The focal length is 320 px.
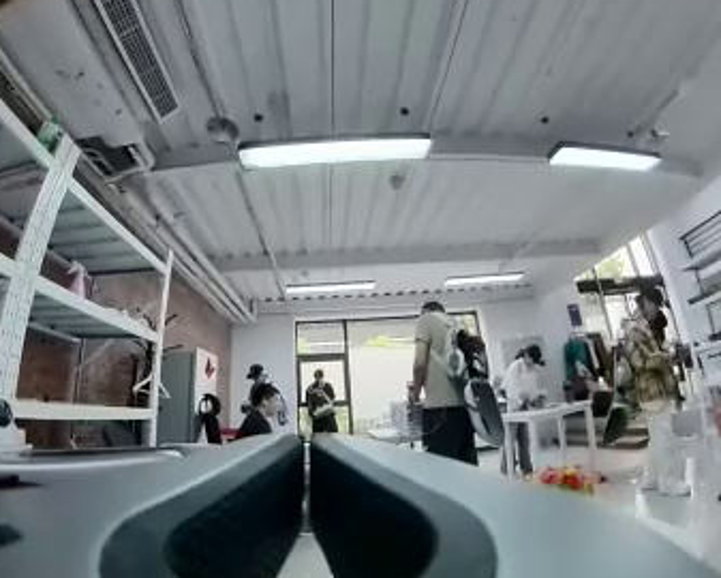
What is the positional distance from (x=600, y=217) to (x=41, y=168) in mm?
5365

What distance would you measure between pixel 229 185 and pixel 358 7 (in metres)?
1.80

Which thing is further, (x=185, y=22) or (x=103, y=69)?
(x=185, y=22)

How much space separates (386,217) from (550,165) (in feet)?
5.67

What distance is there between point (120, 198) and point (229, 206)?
1.13 metres

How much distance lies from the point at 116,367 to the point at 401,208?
119.42 inches

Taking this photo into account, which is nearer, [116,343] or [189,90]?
[189,90]

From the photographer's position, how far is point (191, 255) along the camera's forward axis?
3.12 meters

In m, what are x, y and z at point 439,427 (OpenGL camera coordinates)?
(0.535, -0.902, -2.057)

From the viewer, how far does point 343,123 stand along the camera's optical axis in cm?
215.7

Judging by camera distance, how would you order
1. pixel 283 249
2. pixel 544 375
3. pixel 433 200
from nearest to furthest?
pixel 433 200 → pixel 283 249 → pixel 544 375

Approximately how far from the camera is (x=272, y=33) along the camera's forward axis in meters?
1.45

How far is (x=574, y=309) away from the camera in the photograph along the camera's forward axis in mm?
5805

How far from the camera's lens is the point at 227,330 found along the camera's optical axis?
200.78 inches

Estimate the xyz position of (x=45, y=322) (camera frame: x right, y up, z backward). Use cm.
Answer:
(-168.6, -20.2, -125.1)

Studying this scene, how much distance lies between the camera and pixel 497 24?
1538mm

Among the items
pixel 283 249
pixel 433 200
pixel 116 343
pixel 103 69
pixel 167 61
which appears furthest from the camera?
pixel 283 249

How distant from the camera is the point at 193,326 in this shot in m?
3.73

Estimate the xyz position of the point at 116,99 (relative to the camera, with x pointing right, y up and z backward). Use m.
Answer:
(-1.296, 1.049, -1.284)

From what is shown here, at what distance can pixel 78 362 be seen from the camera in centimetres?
155.4

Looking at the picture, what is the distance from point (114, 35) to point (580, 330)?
733.6 cm

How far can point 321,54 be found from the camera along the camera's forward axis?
1.63m

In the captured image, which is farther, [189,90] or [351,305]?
[351,305]
